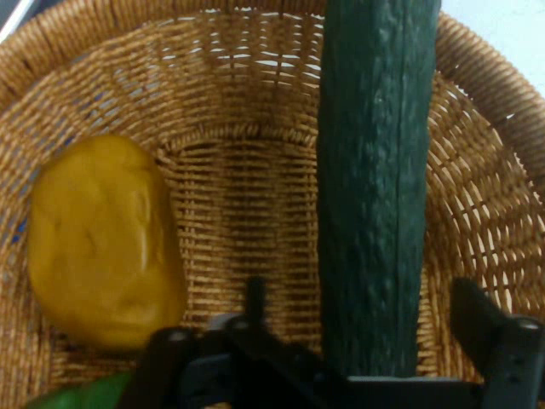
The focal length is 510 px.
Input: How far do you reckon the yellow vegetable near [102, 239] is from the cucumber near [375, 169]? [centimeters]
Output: 11 centimeters
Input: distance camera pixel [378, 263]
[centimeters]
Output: 17 centimeters
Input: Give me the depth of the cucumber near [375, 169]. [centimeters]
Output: 17 centimeters
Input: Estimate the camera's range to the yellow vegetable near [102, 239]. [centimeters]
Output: 20 centimeters
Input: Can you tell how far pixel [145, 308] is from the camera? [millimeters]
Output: 201 millimeters
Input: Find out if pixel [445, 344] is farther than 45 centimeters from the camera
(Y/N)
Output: N
